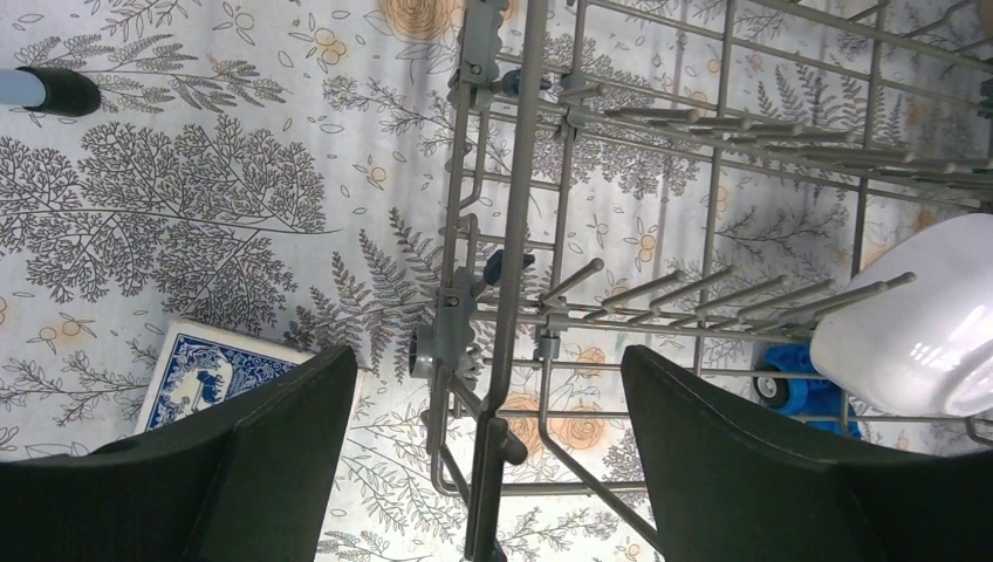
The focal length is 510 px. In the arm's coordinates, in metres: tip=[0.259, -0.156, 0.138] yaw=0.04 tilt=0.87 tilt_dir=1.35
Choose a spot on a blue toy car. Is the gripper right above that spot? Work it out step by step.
Blue toy car: pixel (794, 397)
Spot straight below the gripper: (461, 333)
Offset right in the image ≈ 0.222 m
Offset up in the image ≈ -0.055 m
Image right, in the arm's axes = (cos(yaw), sin(yaw)) = (cos(0.04), sin(0.04)) = (0.999, 0.040)
Image up, in the arm's axes = (-sin(yaw), cos(yaw)) = (-0.040, 0.999)
Move = offset right * image right + offset up * image up = 0.222 * (0.999, 0.040) + (-0.055) * (-0.040, 0.999) = (0.224, -0.046) m
Goal = tip + move = (0.259, -0.156) + (0.224, -0.046) = (0.483, -0.202) m
Length of the move = sqrt(0.224^2 + (-0.046)^2) = 0.229 m
Lined up (within 0.02 m)? 0.229 >= 0.02, so no
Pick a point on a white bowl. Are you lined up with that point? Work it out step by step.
White bowl: pixel (901, 345)
Spot straight below the gripper: (461, 333)
Offset right in the image ≈ 0.198 m
Offset up in the image ≈ -0.011 m
Image right, in the arm's axes = (cos(yaw), sin(yaw)) = (cos(0.04), sin(0.04)) = (0.999, 0.040)
Image up, in the arm's axes = (-sin(yaw), cos(yaw)) = (-0.040, 0.999)
Move = offset right * image right + offset up * image up = 0.198 * (0.999, 0.040) + (-0.011) * (-0.040, 0.999) = (0.198, -0.003) m
Goal = tip + move = (0.259, -0.156) + (0.198, -0.003) = (0.457, -0.159) m
Length of the move = sqrt(0.198^2 + (-0.003)^2) = 0.198 m
Lined up (within 0.02 m)? 0.198 >= 0.02, so no
